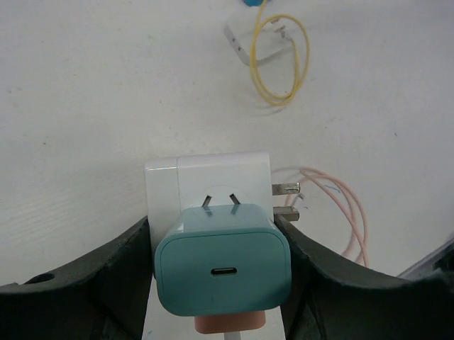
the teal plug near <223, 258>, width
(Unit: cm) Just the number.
4.2

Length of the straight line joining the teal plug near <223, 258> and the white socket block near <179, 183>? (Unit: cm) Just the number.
5.1

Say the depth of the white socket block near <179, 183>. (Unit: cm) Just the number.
12.8

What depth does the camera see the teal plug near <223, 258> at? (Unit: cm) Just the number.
8.7

